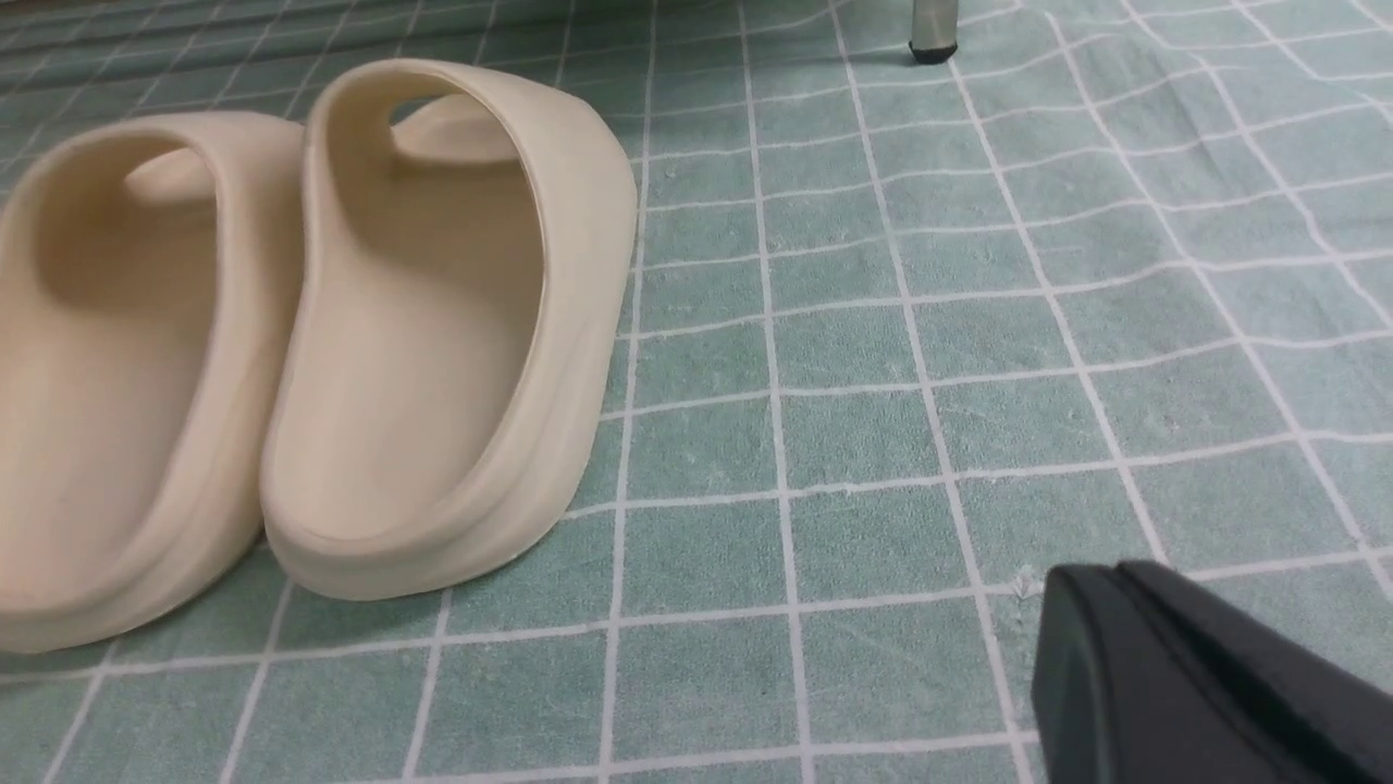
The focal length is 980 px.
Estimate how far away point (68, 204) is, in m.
0.33
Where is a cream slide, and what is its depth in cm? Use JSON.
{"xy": [471, 203], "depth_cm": 36.2}
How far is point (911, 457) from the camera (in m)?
0.29
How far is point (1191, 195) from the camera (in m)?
0.37
